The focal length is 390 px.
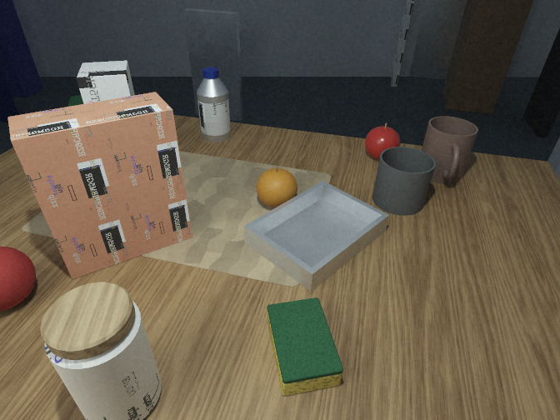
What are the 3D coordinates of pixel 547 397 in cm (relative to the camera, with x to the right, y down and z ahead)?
(26.3, 18.5, 37.8)

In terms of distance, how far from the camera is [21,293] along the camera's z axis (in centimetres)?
43.8

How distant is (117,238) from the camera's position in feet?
1.621

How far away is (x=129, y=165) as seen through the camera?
1.480 ft

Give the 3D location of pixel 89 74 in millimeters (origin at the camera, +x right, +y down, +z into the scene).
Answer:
(-274, -195, 560)

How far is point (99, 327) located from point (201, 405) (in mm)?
141

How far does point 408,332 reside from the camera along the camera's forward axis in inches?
17.21

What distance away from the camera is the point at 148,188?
480 mm

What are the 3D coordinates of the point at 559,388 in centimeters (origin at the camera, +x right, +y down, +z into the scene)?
(28.1, 18.0, 38.6)

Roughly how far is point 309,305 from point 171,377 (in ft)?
0.526

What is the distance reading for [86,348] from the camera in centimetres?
27.5

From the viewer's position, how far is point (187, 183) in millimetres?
671

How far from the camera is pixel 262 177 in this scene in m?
0.595

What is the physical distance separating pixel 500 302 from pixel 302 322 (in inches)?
10.02

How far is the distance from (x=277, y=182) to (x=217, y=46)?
185.0 cm

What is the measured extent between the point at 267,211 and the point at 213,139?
0.260 metres

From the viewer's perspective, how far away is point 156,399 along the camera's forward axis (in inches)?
14.26

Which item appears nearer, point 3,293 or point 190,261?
point 3,293

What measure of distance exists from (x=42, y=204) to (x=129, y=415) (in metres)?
0.240
